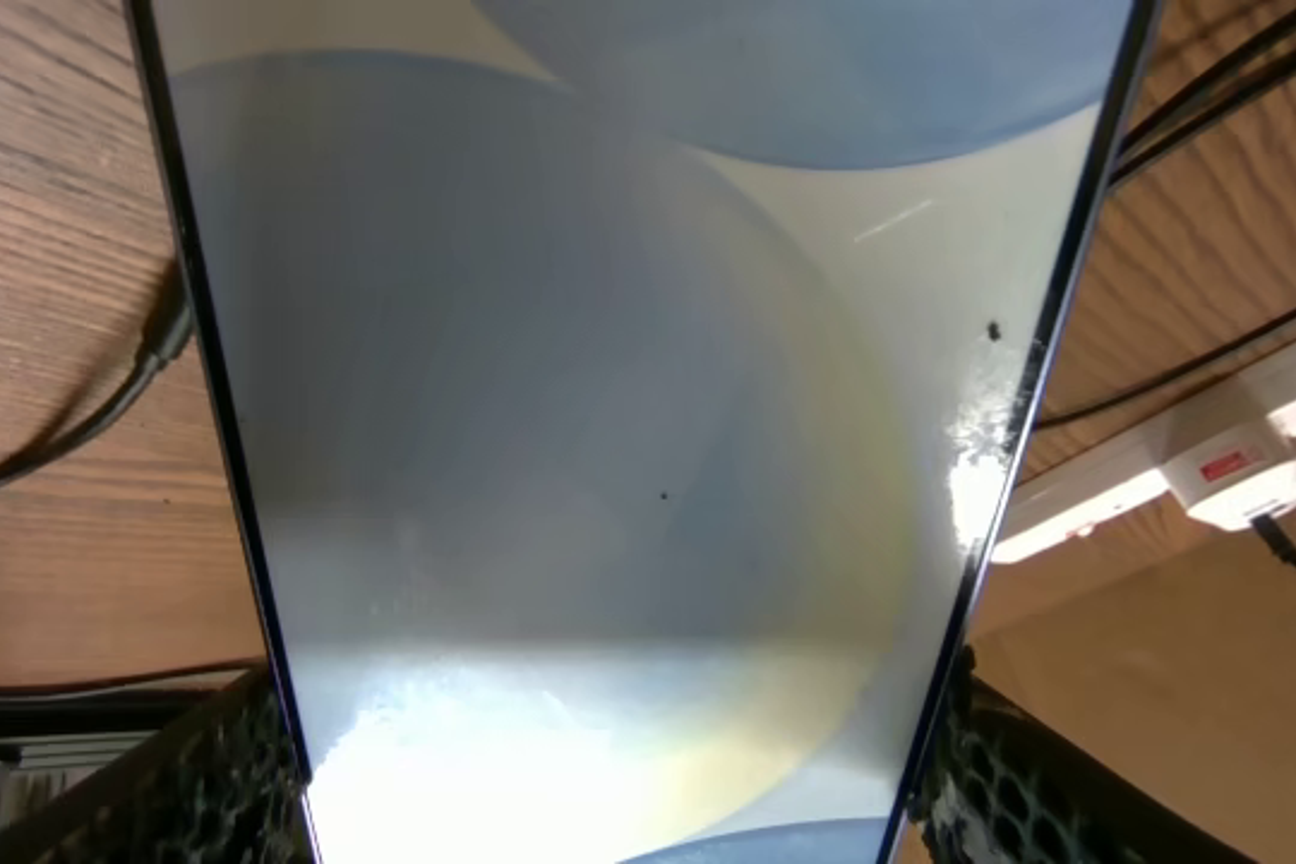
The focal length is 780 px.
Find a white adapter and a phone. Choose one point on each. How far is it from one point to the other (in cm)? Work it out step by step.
White adapter: at (1208, 452), depth ≈ 36.0 cm
Phone: at (632, 253), depth ≈ 6.7 cm
Gap in the image plane ≈ 27.2 cm
Depth gap = 36.0 − 6.7 = 29.3 cm
Total distance = √(gap in the image plane² + depth gap²) = √(27.2² + 29.3²) = 40.0 cm
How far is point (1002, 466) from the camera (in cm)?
7.5
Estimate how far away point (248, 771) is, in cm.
7.9
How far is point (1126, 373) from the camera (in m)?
0.34
